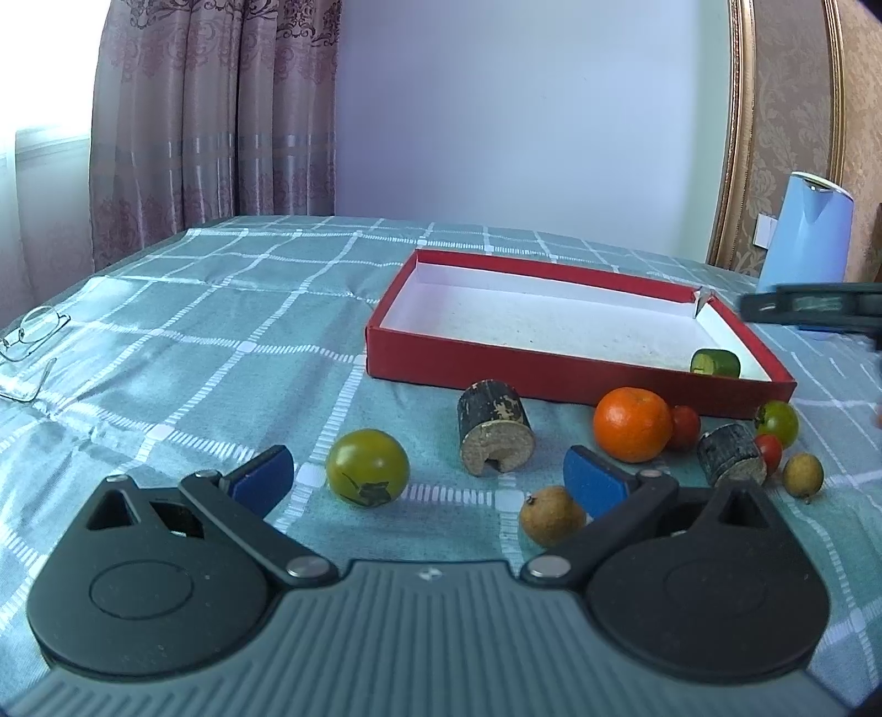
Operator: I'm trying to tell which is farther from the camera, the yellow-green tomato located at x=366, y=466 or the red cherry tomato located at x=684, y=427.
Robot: The red cherry tomato.
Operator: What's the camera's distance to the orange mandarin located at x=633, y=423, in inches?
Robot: 7.2 inches.
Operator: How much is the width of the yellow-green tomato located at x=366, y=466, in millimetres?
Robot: 33 millimetres.
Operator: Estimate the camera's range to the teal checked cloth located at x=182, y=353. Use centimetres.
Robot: 25.5 centimetres.
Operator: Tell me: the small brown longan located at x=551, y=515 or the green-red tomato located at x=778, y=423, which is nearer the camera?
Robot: The small brown longan.
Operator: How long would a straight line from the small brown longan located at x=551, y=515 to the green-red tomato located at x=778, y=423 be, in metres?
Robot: 0.179 metres.
